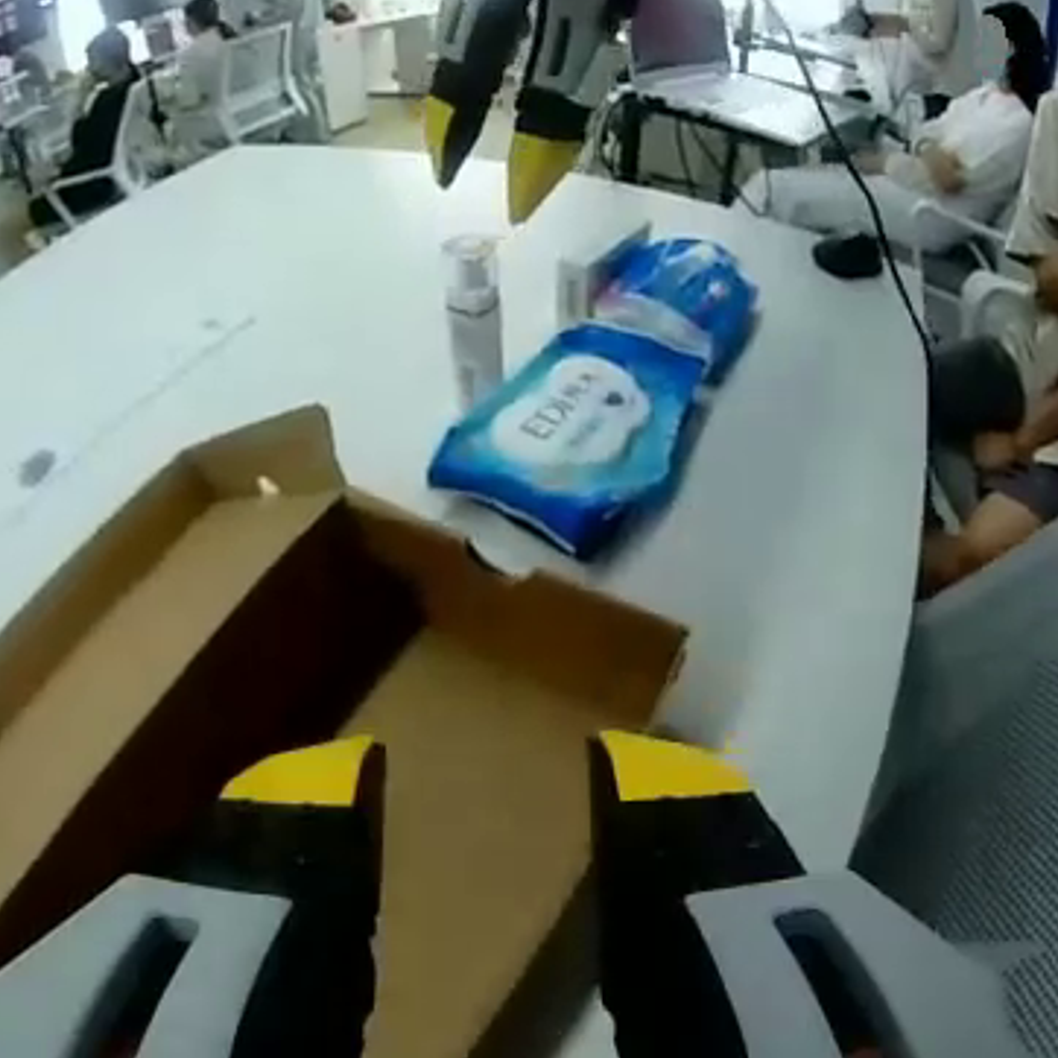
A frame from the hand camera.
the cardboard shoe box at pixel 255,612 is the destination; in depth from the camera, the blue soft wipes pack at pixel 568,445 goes closer
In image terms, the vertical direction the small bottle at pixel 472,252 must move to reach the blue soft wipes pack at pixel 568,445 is down.
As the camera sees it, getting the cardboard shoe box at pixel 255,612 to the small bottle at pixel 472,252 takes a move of 83 mm right, 184 mm up and 118 mm forward.
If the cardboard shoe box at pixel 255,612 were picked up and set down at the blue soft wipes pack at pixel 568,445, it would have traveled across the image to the right.
